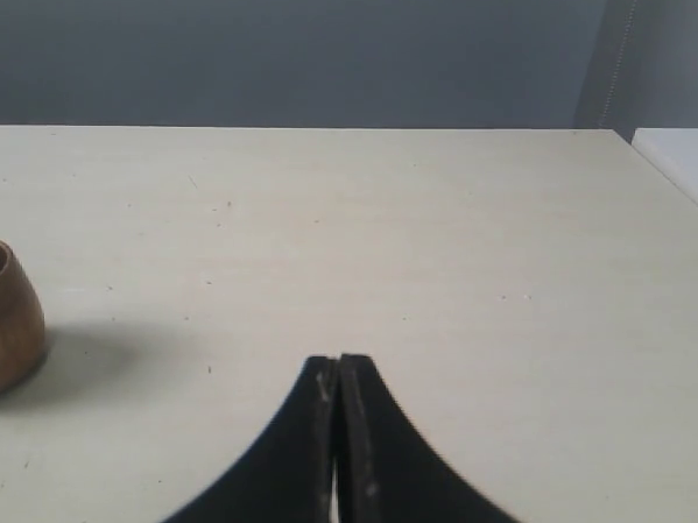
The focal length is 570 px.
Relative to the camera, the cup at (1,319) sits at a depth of 12.1 in.
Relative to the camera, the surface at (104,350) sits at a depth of 14.3 in.
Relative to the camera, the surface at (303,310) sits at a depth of 15.8 in.
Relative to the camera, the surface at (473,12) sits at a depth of 32.1 in.
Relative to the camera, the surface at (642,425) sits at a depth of 13.2 in.
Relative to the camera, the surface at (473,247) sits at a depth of 18.6 in.
